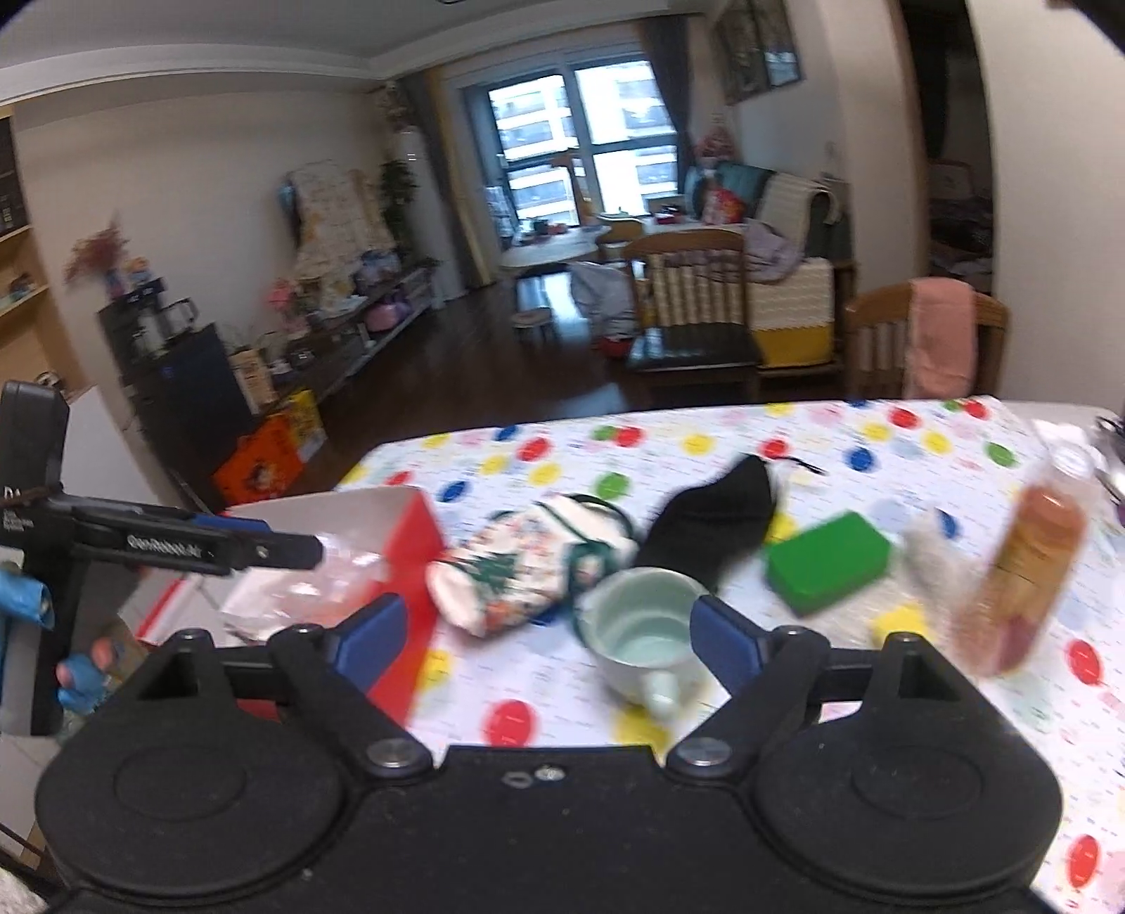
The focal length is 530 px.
<question>If objects are stored in an array ordered by image column, with index 0 at the left, which gets the last index: the mug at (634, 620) or the green sponge?
(A) the green sponge
(B) the mug</question>
<answer>(A) the green sponge</answer>
<question>Reading the picture like a line of English text, which of the patterned pouch or the green sponge would you reach first?
(A) the patterned pouch
(B) the green sponge</question>
<answer>(A) the patterned pouch</answer>
<question>Suppose the robot's fingers can barely span the patterned pouch. Would they span the green sponge?
(A) no
(B) yes</question>
<answer>(B) yes</answer>
